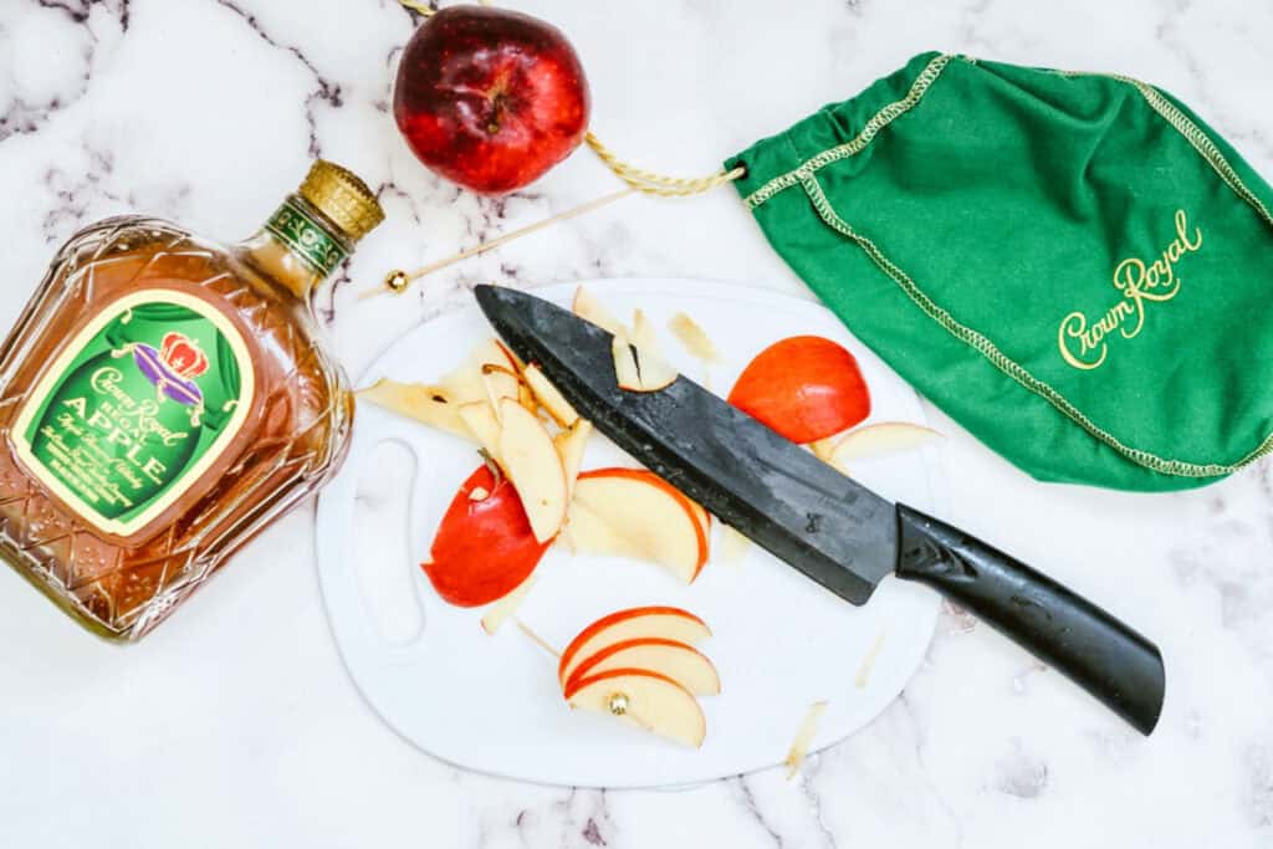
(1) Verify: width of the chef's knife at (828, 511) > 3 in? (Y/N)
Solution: N
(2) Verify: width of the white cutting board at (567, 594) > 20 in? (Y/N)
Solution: N
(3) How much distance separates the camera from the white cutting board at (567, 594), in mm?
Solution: 667
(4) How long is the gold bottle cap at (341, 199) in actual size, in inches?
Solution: 1.2
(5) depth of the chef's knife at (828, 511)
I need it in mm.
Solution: 649
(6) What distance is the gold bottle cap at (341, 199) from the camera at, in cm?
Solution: 57.7
